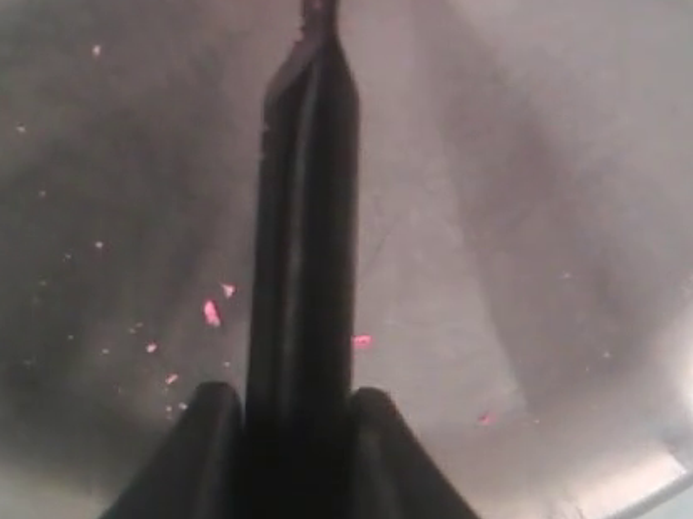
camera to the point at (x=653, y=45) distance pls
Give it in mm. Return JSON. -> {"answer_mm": 161}
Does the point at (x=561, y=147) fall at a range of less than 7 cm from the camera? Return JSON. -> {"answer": false}
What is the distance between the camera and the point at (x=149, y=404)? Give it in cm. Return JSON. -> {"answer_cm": 15.0}
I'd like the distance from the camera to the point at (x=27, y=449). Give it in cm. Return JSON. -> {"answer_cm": 14.5}
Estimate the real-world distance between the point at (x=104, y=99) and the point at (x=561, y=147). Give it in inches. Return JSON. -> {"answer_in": 3.4}
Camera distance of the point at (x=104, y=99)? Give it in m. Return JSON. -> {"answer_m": 0.137}
